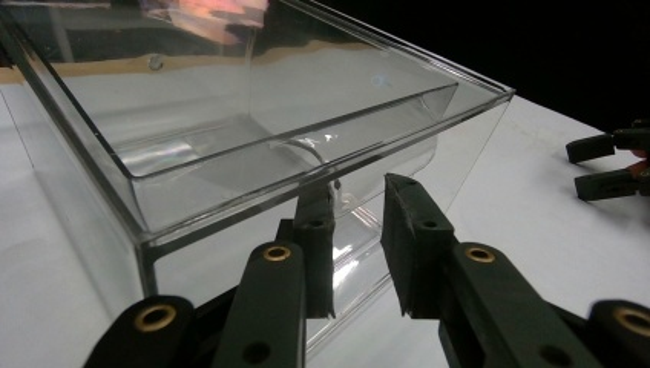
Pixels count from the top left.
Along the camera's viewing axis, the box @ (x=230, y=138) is 28 centimetres out.
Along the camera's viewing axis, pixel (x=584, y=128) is 48 centimetres out.
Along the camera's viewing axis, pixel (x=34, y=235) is 17 centimetres out.
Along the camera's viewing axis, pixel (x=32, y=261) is 16 centimetres out.
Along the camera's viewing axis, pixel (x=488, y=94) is 14 centimetres out.
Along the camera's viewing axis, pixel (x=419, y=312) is 8 centimetres out.
